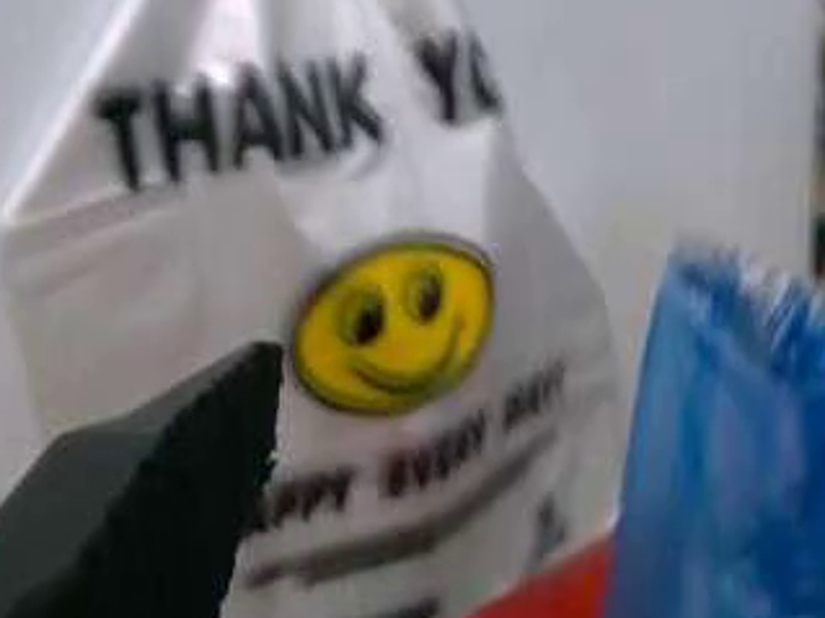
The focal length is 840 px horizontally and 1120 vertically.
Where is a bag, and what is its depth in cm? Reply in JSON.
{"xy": [275, 161], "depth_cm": 37.9}
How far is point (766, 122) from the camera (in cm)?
71.4
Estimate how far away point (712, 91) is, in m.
0.654
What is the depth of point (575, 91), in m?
0.548
